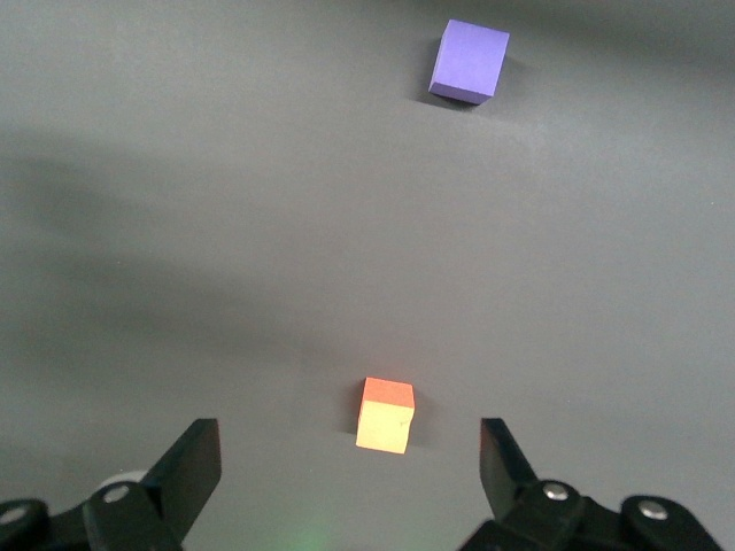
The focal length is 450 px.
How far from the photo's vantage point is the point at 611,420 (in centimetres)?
57.6

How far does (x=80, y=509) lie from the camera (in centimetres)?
11.9

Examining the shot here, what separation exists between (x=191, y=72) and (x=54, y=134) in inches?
7.16

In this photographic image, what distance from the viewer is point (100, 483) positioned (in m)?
0.62

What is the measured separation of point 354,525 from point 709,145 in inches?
25.85

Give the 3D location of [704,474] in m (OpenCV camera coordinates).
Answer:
(0.447, 0.264, 0.589)

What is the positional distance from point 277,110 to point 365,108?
0.10m

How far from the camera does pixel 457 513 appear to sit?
61.3 cm

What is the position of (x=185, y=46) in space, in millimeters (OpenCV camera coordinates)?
(-208, -259, 495)

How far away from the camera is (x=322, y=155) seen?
1.691 ft

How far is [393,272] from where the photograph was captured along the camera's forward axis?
542mm

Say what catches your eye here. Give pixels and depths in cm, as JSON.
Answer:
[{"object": "purple block", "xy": [469, 61], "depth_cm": 44.2}, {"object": "orange block", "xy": [386, 416], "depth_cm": 51.7}]

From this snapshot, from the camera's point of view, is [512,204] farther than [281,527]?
No

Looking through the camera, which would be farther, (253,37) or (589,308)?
(589,308)

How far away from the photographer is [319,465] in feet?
1.98

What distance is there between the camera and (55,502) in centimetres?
62.7

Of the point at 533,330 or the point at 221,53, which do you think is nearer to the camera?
the point at 221,53

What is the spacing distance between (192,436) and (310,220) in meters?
0.41
